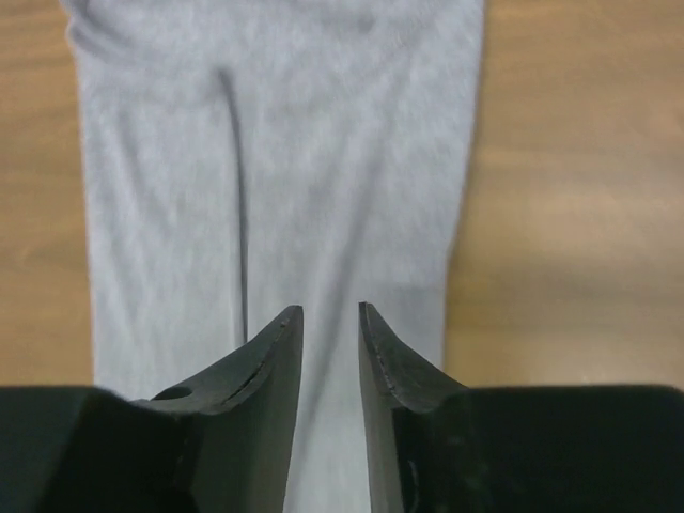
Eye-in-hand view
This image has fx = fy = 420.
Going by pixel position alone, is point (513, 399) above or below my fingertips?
Point (513, 399) appears below the fingertips in the picture.
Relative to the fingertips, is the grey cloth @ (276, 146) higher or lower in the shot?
In the shot, the grey cloth @ (276, 146) appears higher than the fingertips.
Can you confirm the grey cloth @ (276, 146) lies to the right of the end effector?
no
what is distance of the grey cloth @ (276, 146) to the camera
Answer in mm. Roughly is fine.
It's roughly 197 mm from the lens.
